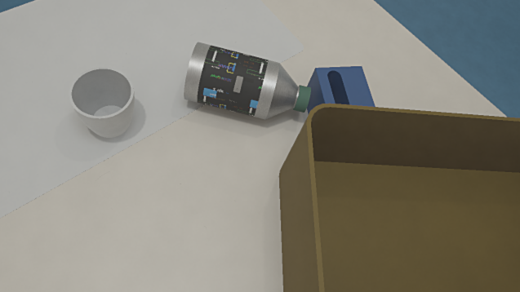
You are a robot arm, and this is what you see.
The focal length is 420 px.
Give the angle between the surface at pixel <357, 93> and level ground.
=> approx. 0°
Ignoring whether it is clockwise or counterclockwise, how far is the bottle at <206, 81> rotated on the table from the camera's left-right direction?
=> approx. 11°
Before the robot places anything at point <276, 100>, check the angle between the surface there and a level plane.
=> approx. 61°
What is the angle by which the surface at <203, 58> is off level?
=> approx. 6°
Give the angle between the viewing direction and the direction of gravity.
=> approx. 28°
